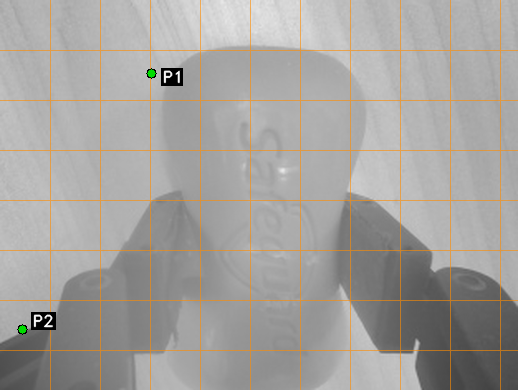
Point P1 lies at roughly 0.10 metres from the camera.
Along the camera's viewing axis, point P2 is 0.11 metres out.
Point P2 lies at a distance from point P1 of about 0.09 metres.
